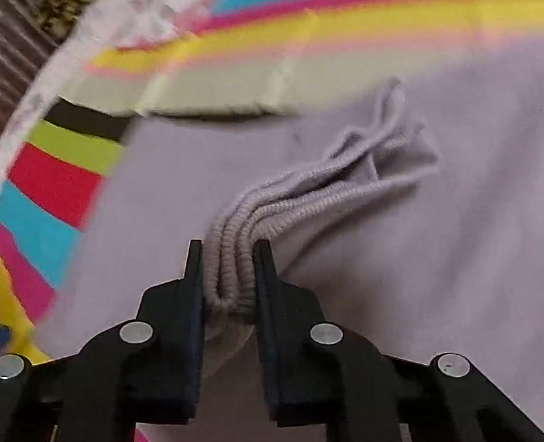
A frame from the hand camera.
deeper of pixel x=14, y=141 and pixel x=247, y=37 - pixel x=14, y=141
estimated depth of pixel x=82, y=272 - 9.1 in
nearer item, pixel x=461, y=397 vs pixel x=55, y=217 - pixel x=461, y=397
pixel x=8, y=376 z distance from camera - 2.4 in
